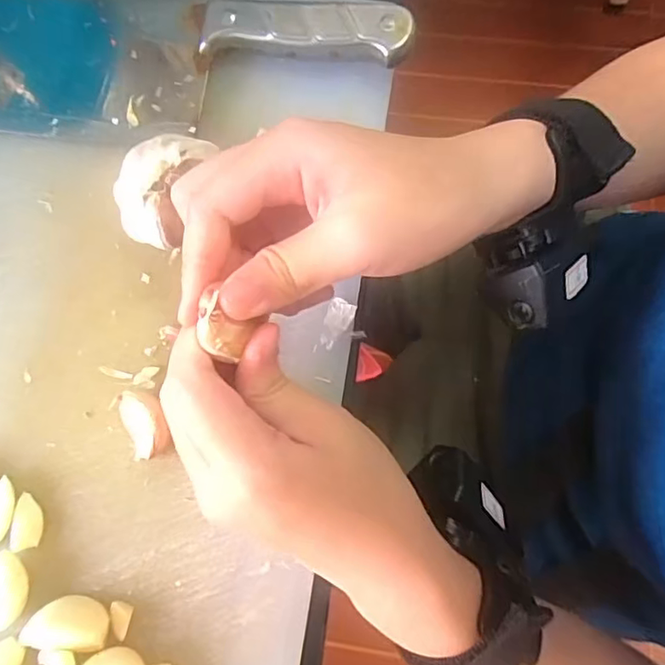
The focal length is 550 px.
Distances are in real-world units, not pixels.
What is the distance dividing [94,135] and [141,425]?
0.152 m

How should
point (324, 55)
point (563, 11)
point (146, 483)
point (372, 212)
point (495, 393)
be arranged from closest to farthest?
point (372, 212) → point (146, 483) → point (324, 55) → point (495, 393) → point (563, 11)

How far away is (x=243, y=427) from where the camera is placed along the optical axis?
0.183m

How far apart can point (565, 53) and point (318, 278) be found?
1.267m

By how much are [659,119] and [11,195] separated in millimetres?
317

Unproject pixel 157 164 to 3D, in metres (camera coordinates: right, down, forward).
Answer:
(-0.079, -0.075, 0.239)

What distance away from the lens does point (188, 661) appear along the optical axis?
236mm

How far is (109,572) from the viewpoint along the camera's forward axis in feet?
0.797

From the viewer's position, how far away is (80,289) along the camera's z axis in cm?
26.5

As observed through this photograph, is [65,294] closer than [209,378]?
No

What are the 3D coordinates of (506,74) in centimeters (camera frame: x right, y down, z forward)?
(37.8, -56.6, 119.2)

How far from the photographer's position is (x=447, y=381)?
44.4 centimetres

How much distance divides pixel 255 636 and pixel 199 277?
0.156 metres

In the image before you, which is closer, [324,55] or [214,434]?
[214,434]

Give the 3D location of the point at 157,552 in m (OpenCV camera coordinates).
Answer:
(-0.077, 0.096, 0.244)

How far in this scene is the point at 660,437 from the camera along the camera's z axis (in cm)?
25.2

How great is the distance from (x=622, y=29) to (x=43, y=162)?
4.305 feet

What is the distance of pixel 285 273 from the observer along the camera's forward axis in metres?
0.187

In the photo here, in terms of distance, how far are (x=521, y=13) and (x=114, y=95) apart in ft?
4.211

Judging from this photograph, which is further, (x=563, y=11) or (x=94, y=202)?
(x=563, y=11)

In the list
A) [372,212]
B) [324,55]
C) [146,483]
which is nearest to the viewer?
[372,212]

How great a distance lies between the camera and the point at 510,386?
1.342ft

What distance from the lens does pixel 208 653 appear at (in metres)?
0.237
